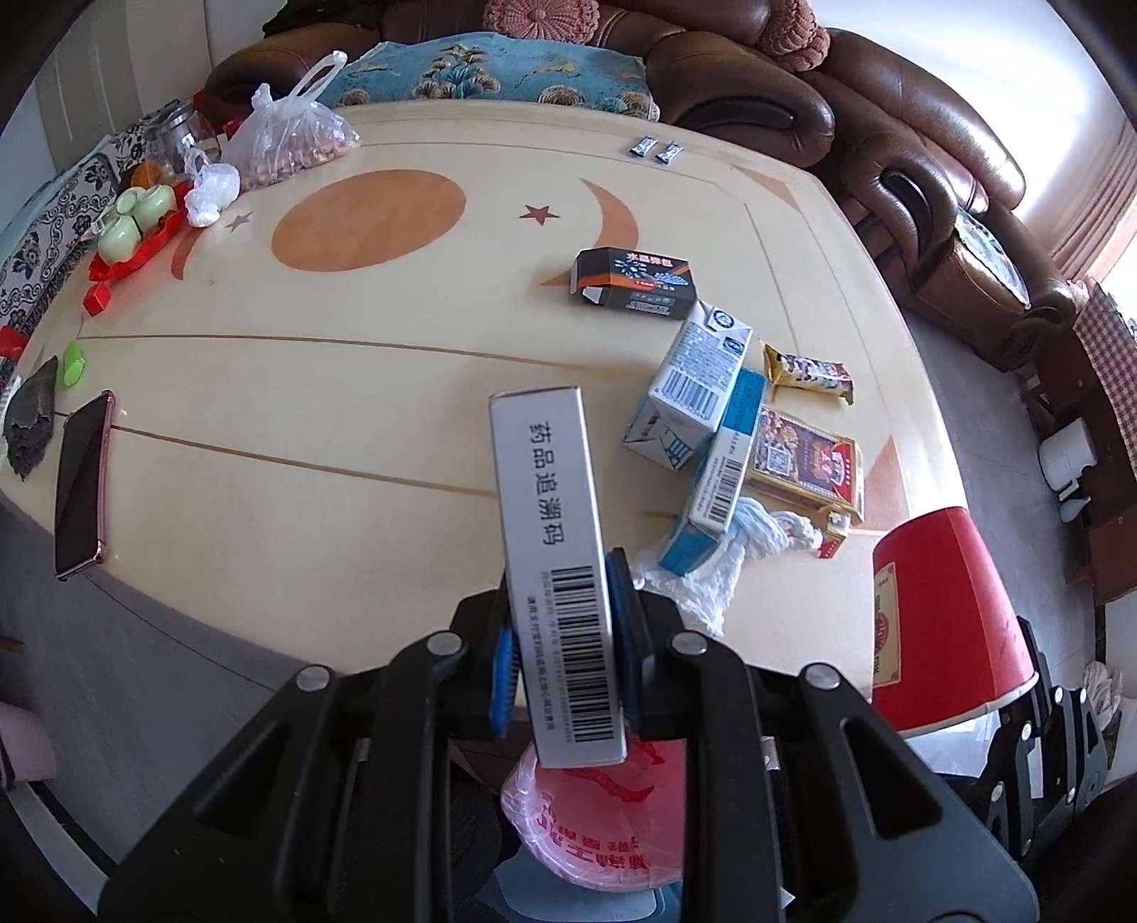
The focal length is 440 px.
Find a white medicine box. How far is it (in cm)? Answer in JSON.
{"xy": [551, 539], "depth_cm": 8.6}
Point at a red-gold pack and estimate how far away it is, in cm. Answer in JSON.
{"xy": [811, 458], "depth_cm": 26.4}
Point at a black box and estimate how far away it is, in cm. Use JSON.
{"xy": [632, 283], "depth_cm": 30.4}
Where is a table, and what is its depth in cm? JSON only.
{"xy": [320, 397], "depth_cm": 26.1}
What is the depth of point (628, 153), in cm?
47.1
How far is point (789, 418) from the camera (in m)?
0.28
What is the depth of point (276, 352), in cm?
27.2
